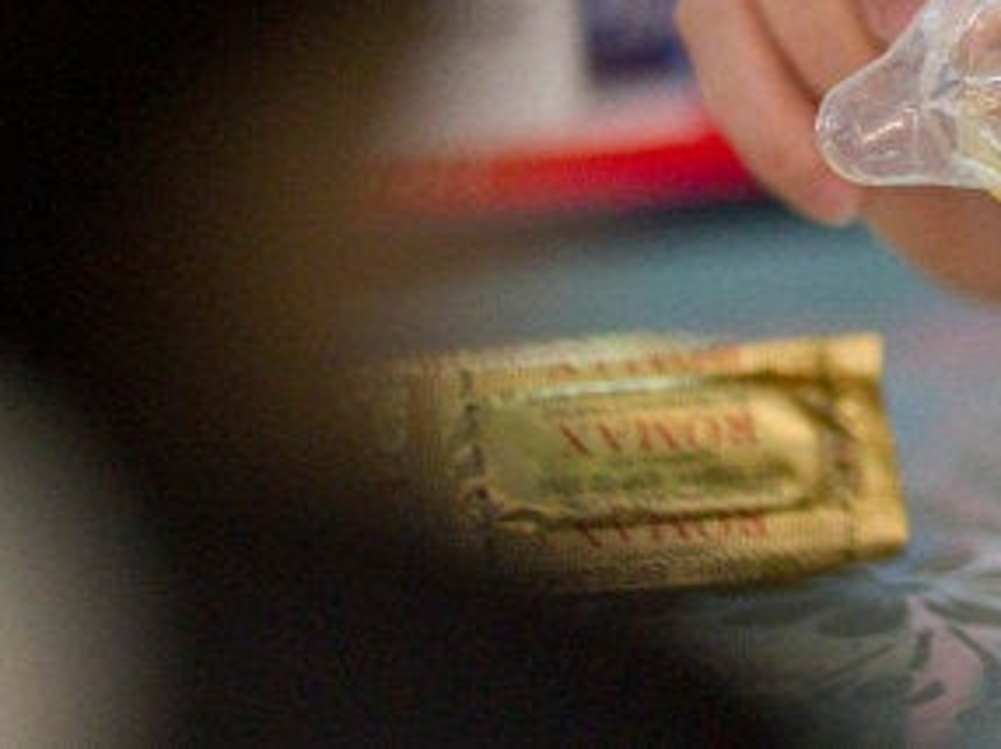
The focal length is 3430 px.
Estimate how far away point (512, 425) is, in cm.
51.1
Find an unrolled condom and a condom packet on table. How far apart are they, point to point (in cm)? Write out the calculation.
Unrolled condom: pixel (999, 78), depth ≈ 48.9 cm
Condom packet on table: pixel (652, 460), depth ≈ 50.7 cm
Difference across the image ≈ 7.5 cm
Depth difference = 50.7 − 48.9 = 1.8 cm
Straight-line distance = √(difference across the image² + depth difference²) = √(7.5² + 1.8²) = 7.7 cm
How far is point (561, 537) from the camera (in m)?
0.502
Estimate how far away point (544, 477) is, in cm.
50.6
